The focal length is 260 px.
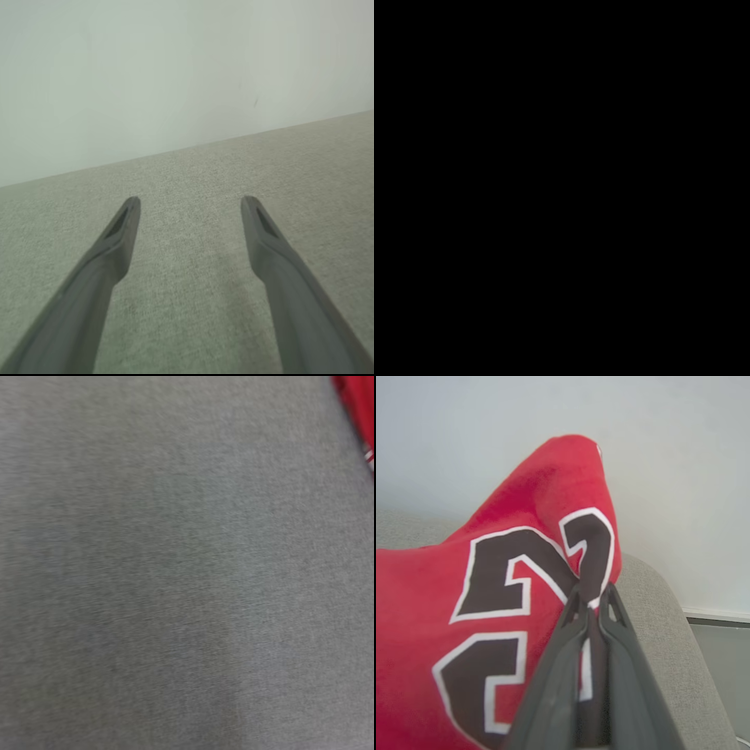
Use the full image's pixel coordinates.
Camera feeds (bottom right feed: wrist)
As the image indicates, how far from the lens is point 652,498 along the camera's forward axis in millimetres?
400

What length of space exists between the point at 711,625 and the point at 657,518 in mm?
482

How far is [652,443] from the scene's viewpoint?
13.54 inches

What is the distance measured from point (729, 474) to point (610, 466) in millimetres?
195

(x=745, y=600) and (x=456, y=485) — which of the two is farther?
(x=745, y=600)

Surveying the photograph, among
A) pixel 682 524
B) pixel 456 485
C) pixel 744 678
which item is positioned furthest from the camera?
pixel 744 678

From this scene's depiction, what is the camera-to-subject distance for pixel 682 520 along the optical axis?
16.88 inches

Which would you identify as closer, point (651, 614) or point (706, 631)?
point (651, 614)

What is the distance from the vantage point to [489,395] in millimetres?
310

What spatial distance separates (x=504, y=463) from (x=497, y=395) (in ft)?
0.250

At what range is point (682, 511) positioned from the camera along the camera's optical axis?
0.417 meters

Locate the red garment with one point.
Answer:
(401, 594)

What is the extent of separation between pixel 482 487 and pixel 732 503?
40.5cm

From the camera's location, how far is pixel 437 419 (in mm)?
325

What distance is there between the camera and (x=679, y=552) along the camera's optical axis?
0.479 metres

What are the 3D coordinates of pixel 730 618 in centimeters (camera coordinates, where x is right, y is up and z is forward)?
(49.1, -16.2, 67.0)

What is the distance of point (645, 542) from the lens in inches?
18.02

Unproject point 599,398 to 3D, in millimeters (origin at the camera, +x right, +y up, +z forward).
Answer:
(44, 196, 310)
